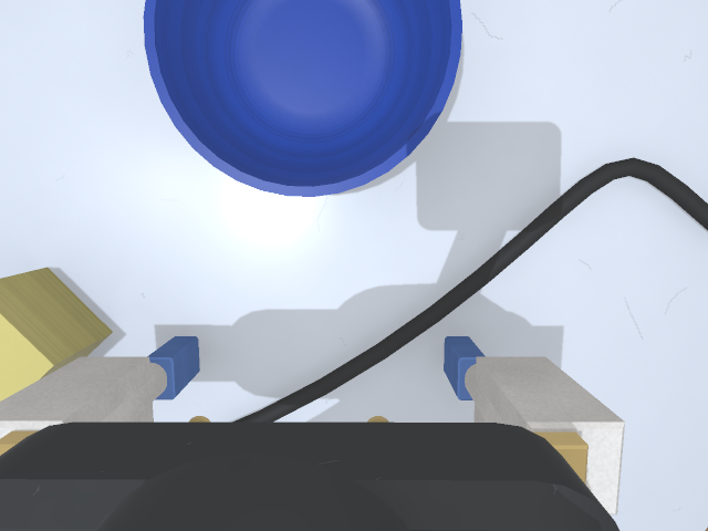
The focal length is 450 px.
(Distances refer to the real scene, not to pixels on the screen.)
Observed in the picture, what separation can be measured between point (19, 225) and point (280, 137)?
0.099 metres

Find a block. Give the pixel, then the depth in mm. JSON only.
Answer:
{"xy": [42, 329], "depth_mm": 142}

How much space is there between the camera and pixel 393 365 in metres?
0.168

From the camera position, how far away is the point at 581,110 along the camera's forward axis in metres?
0.152

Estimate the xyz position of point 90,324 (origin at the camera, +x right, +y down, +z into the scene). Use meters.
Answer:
(-0.093, 0.021, 0.160)

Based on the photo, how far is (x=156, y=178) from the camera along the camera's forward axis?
0.158 meters

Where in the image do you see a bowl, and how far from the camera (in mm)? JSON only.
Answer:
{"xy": [303, 84], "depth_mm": 148}

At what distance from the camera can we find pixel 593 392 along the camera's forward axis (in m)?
0.168

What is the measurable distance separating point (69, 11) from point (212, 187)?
7.3 centimetres

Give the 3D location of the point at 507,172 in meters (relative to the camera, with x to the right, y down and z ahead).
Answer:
(0.052, -0.032, 0.156)

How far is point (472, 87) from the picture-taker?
0.497ft

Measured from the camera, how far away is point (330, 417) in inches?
6.74

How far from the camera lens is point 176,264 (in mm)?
163

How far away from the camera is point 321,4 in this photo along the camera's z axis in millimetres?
144
